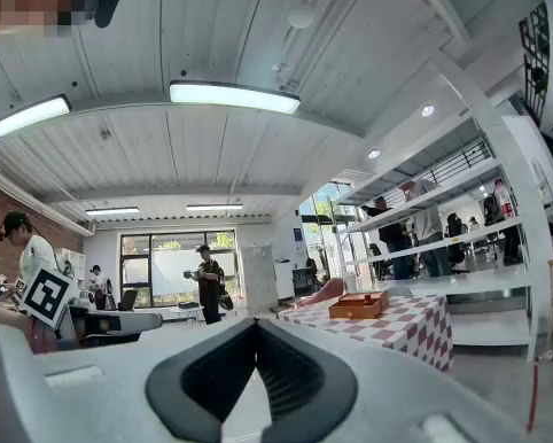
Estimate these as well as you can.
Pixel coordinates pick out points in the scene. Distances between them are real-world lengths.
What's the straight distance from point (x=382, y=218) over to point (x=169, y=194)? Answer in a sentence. They're about 3.38 m apart.
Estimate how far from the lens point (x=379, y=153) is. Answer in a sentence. The depth is 6.70 m.
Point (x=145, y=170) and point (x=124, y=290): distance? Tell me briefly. 3.80 m or so.
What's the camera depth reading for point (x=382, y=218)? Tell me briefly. Roughly 1.76 m from the viewpoint.
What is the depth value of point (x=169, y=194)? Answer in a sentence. I'd say 2.90 m.
